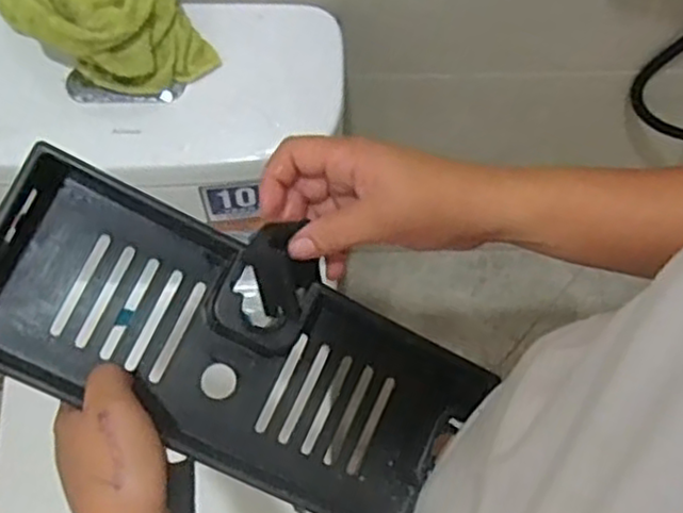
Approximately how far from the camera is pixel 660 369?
0.713 ft

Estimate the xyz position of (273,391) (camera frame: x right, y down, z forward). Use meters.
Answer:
(-0.040, 0.079, 0.428)

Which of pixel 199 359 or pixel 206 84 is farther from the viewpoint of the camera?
pixel 206 84

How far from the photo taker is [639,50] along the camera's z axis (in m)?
0.831

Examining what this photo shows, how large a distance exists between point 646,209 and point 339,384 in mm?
196

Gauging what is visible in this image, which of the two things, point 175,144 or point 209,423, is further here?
point 175,144

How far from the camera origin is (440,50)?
81.8 centimetres

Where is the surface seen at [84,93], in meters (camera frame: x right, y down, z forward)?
(-0.236, -0.150, 0.675)

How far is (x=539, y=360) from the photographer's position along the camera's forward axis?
35.4cm

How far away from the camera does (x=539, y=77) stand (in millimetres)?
863

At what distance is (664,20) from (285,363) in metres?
0.599

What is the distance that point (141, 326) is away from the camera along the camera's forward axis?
417 millimetres

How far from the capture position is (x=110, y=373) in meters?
0.370

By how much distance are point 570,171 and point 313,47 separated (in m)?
0.375

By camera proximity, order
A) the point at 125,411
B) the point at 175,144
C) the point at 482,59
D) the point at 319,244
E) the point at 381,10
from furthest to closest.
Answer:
the point at 482,59
the point at 381,10
the point at 175,144
the point at 319,244
the point at 125,411

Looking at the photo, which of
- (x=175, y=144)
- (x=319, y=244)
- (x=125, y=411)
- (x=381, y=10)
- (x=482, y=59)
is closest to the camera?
(x=125, y=411)

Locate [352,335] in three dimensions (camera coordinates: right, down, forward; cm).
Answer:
(0.6, 4.8, 44.5)

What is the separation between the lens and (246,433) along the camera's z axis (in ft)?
1.380

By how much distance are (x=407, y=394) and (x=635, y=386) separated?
24.0 cm

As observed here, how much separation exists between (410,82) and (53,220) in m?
0.546

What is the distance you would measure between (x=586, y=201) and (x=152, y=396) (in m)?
0.257

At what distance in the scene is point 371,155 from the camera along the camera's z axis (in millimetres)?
386
